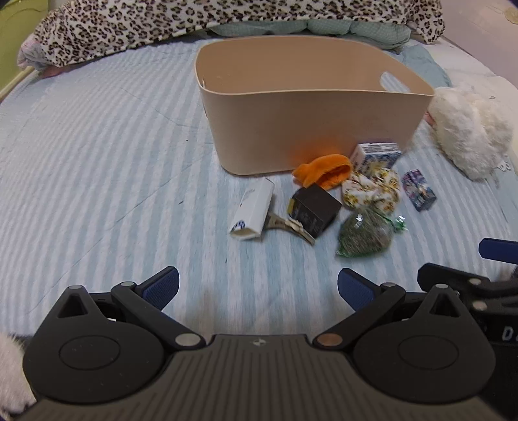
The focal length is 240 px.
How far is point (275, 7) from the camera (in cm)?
49.4
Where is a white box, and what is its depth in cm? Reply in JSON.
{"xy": [253, 210], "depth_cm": 22.3}
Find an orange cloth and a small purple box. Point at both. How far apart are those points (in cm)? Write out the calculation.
Orange cloth: at (323, 170), depth ≈ 25.0 cm
Small purple box: at (419, 191), depth ≈ 25.4 cm
Gap across the image ≈ 13.2 cm
Depth gap = 25.4 − 25.0 = 0.4 cm
Straight-line distance = √(gap across the image² + depth gap²) = √(13.2² + 0.4²) = 13.2 cm
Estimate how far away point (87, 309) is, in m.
0.064
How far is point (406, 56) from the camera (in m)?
0.567
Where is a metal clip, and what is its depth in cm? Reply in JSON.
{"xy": [289, 224], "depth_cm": 23.0}
